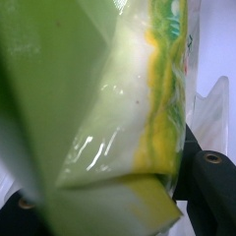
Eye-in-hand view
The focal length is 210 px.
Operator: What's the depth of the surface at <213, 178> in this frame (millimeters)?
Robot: roughly 64 millimeters
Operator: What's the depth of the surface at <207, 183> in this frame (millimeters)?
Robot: roughly 63 millimeters
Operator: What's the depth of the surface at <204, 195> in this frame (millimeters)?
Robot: roughly 63 millimeters
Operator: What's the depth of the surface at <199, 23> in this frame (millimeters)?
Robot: roughly 332 millimeters
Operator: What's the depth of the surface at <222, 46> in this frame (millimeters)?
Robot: roughly 298 millimeters
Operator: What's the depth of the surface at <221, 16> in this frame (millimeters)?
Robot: roughly 340 millimeters
